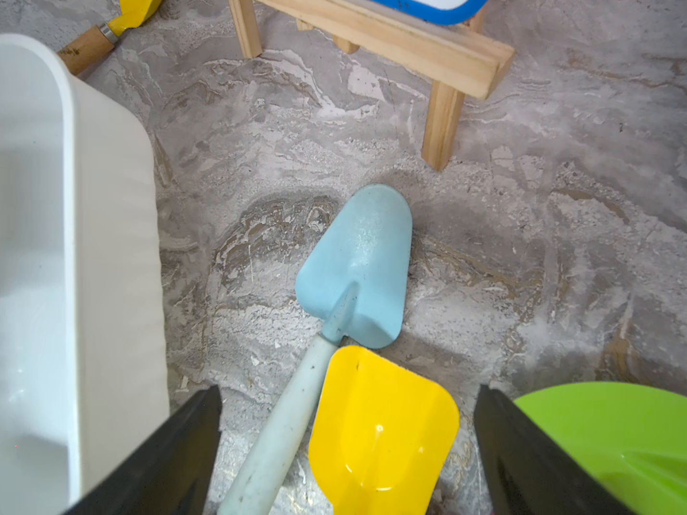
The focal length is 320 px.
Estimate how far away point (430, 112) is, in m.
0.181
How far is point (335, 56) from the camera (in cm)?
25.5
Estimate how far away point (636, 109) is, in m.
0.187
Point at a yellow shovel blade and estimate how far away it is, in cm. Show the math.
Location: (386, 420)
Edges: (316, 418), (441, 468)
Span in the image = √((441 - 316)² + (468 - 418)²) = 135 px
Real span ≈ 7.1 cm
Distance from the camera = focal length · real span / span in the image = 320 · 7.1 / 135 = 16.8 cm
